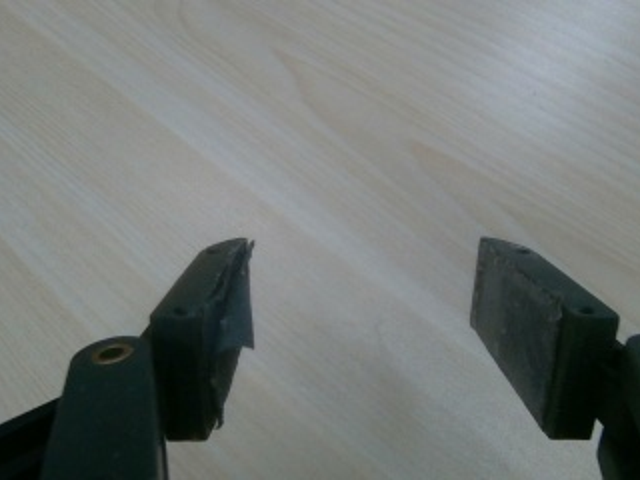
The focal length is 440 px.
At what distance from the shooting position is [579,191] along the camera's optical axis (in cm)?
18.8

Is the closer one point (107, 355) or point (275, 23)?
point (107, 355)

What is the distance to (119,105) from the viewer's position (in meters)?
0.211

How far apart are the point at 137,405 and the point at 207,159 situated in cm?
15.5

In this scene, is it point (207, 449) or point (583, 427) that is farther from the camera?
point (207, 449)

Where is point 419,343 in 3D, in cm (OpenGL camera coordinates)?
(3.7, -3.9, -16.2)

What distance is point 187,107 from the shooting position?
0.688ft

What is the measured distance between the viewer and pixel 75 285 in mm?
173

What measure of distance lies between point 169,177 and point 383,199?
3.74 inches

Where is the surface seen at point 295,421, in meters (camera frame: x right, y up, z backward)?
(-0.009, -0.063, -0.152)

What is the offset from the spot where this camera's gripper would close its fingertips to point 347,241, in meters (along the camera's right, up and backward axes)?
(0.001, 0.006, -0.068)

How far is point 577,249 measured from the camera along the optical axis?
17.7 cm

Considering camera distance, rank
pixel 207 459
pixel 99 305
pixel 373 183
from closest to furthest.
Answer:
1. pixel 207 459
2. pixel 99 305
3. pixel 373 183

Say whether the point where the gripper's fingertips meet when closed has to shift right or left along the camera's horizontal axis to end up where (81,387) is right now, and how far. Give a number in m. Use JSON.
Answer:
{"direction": "left", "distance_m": 0.042}

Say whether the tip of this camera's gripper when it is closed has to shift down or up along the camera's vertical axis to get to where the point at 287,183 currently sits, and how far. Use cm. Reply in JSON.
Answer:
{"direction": "up", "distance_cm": 3.1}

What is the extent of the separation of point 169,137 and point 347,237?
0.096 m

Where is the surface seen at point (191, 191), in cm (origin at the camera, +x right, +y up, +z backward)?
(-5.6, 2.1, -19.0)

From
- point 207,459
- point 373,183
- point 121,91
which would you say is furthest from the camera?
point 121,91

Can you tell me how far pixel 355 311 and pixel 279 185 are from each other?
0.065 m

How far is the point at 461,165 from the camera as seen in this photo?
0.194 m

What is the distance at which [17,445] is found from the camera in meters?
0.062

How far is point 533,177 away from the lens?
0.191 meters

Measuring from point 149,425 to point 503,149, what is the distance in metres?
0.189

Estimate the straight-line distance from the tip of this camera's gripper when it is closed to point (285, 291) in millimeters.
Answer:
65

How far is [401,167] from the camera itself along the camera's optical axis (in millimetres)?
194

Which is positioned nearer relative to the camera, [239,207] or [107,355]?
[107,355]

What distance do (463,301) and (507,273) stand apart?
0.277 ft
